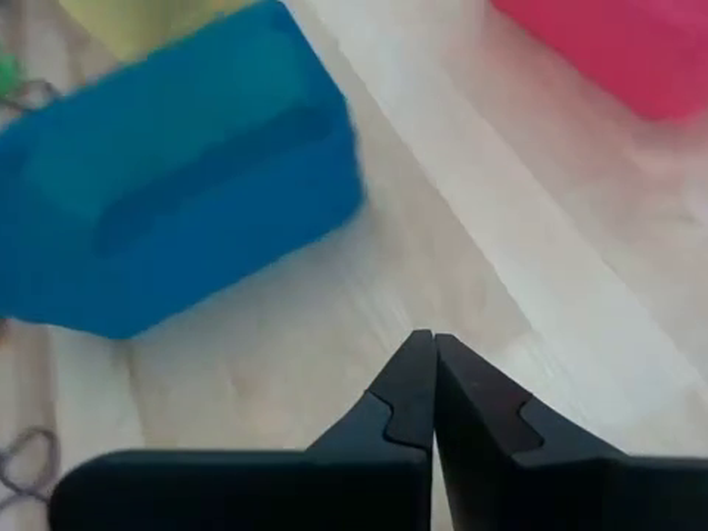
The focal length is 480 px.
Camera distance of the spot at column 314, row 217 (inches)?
9.9in
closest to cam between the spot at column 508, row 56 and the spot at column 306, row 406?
the spot at column 306, row 406
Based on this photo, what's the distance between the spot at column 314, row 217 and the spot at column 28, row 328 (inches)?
7.4in
